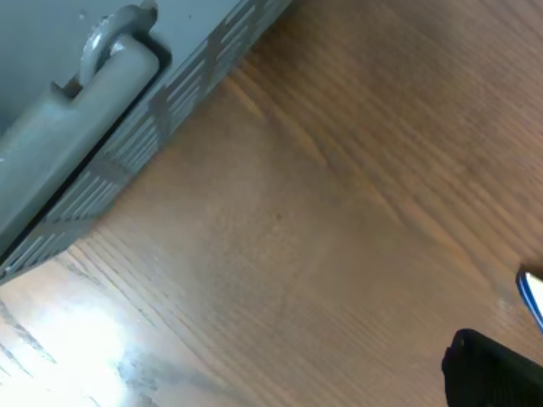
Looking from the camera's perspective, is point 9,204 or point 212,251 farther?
point 212,251

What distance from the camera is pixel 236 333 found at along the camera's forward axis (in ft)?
1.192

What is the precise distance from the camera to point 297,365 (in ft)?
1.218

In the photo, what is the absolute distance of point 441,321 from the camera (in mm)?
394

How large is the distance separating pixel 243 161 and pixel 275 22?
0.381 feet

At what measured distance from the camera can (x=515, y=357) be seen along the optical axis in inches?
3.26

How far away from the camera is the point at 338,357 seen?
0.377 meters

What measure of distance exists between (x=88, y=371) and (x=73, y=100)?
0.268m

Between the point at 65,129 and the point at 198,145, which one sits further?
the point at 198,145

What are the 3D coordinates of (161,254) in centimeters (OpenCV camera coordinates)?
(-8.4, 3.8, 35.6)

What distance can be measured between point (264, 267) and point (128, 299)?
106 mm

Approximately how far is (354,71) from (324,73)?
25 millimetres

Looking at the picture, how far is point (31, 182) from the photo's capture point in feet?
0.428

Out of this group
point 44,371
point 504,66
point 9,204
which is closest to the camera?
point 9,204

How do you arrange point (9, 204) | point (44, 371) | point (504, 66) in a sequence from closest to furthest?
point (9, 204)
point (44, 371)
point (504, 66)

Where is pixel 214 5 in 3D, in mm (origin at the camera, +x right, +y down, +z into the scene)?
(-20, -67, 159)

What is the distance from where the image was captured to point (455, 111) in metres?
0.405

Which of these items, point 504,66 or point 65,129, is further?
point 504,66

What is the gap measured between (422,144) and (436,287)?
0.375 ft

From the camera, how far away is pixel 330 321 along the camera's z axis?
37.8 centimetres

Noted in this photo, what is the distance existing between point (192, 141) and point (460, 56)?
9.11 inches

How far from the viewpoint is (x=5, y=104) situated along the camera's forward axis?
34.0cm

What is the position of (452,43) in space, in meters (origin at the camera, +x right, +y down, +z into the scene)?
(0.147, -0.132, 0.408)
